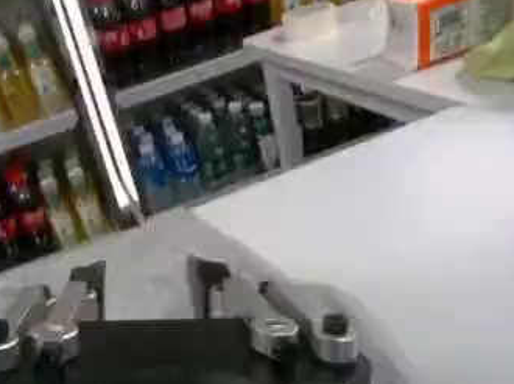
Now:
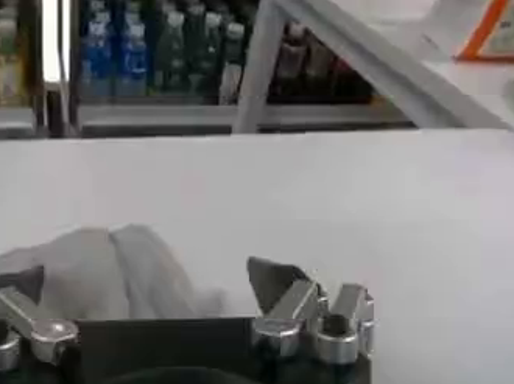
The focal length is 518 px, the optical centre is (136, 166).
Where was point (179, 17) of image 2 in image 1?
[207, 115]
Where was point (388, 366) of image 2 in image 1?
[393, 267]
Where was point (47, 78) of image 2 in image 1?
[121, 203]
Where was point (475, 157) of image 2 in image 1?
[437, 133]
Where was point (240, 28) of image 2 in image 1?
[260, 104]
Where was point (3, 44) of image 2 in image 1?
[78, 188]
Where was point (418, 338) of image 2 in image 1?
[410, 248]
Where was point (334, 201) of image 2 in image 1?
[342, 194]
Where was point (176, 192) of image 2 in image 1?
[241, 224]
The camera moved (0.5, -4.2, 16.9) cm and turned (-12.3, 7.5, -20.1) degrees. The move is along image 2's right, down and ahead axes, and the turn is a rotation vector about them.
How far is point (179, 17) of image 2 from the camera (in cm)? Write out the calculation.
Match in image 1: (207, 115)
Lens distortion: small
Without the rotation = (207, 115) rotated by (12.3, -7.5, 20.1) degrees = (175, 19)
Parallax in x = 175 - 179 = -4 px, too small to triangulate
Depth ~ 107.4 cm
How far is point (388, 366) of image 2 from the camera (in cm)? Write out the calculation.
Match in image 1: (393, 267)
Lens distortion: small
Without the rotation = (393, 267) rotated by (12.3, -7.5, 20.1) degrees = (281, 218)
Parallax in y = 218 - 366 = -148 px
Pixels from centre = 218 - 166 = 52 px
Depth = (focal length * move down - pixels from centre * move ahead) / parallax = (518 * (-4.2) - 52 * 16.9) / (-148) = (-2175.6 - 878.8) / (-148) = -3054.4 / (-148) = 20.6 cm
